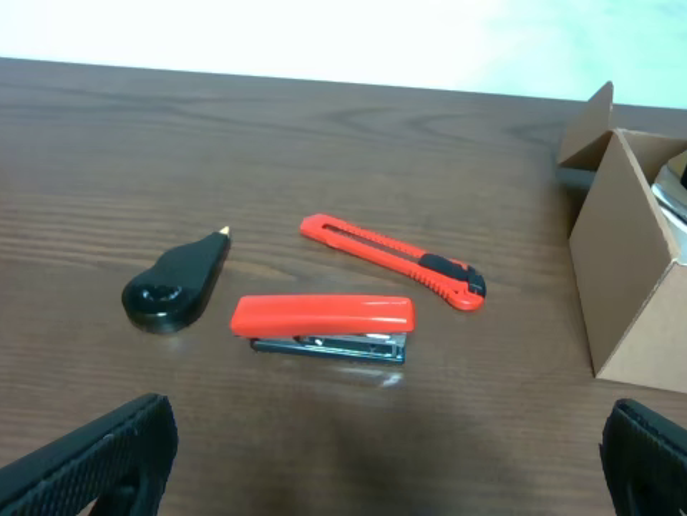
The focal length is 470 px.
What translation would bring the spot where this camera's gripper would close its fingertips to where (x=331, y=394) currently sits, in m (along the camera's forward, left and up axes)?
(0.167, 0.014, -0.043)

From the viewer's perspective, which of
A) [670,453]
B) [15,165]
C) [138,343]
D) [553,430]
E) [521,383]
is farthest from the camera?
[15,165]

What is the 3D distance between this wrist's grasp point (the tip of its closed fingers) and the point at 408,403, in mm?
172

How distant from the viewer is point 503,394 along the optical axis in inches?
10.24

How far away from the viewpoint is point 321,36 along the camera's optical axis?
55.9 cm

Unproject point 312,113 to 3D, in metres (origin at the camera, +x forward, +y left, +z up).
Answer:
(0.519, 0.033, 0.159)

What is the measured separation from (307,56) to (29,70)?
1.073ft

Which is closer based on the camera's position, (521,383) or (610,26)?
(521,383)

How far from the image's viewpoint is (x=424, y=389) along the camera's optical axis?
0.864 ft

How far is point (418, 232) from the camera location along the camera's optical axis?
36.7 centimetres

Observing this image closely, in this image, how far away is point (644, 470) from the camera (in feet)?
0.249

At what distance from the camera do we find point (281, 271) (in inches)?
13.16

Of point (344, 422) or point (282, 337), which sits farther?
point (282, 337)

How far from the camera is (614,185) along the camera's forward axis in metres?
0.279

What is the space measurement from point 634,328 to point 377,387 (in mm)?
143

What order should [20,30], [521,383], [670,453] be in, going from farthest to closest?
[20,30], [521,383], [670,453]

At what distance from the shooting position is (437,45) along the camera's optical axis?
551 mm

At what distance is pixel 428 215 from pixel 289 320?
175 millimetres

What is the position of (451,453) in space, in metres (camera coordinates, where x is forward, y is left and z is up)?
(0.235, -0.056, -0.101)

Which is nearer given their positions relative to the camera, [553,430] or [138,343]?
[553,430]

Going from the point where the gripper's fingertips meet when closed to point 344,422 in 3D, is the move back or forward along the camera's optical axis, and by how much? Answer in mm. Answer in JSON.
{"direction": "forward", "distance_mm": 154}

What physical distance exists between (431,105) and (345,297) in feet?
1.180

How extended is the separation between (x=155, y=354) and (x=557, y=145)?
43.1cm

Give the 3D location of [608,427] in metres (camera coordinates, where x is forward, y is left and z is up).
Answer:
(0.089, -0.054, -0.035)

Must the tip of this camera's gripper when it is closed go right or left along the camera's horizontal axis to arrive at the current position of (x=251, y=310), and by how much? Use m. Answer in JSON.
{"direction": "left", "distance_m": 0.060}

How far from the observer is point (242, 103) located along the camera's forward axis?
532mm

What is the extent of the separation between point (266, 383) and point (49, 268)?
18.3cm
